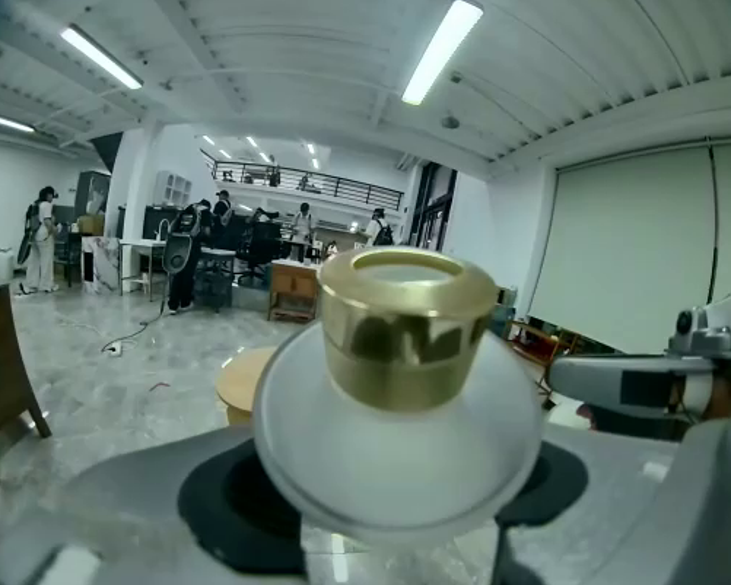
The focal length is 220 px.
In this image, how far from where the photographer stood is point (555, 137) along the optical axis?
1551 mm

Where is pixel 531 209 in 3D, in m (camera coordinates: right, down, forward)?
(1.832, -0.951, 1.996)

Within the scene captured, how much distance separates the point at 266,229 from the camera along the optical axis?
11.078 ft

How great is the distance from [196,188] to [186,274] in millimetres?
3900

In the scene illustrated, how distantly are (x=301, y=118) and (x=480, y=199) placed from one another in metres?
2.761

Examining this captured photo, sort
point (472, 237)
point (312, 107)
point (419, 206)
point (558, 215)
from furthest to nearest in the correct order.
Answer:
point (419, 206)
point (472, 237)
point (312, 107)
point (558, 215)

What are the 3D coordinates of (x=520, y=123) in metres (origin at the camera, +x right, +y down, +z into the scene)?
(1.586, -1.816, 1.677)

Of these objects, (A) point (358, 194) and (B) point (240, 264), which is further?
(A) point (358, 194)

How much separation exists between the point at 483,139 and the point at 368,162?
5691 mm

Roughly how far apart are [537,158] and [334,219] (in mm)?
6786

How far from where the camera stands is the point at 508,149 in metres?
2.234

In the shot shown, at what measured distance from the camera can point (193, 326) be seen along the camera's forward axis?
2012mm

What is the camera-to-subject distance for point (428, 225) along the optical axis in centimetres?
544.1

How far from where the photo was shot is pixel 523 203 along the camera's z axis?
2.128 metres

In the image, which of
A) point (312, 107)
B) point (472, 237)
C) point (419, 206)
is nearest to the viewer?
point (312, 107)

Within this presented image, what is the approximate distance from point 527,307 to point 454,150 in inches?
89.94

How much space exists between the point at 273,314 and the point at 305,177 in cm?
637.2

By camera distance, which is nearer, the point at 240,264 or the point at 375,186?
the point at 240,264

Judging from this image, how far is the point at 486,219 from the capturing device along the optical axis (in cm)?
281.8

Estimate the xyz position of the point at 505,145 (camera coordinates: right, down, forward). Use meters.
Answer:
(1.714, -1.876, 2.163)

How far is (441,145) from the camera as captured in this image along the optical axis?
259.8 centimetres

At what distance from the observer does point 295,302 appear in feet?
9.413

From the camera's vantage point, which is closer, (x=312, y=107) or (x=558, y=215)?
(x=558, y=215)
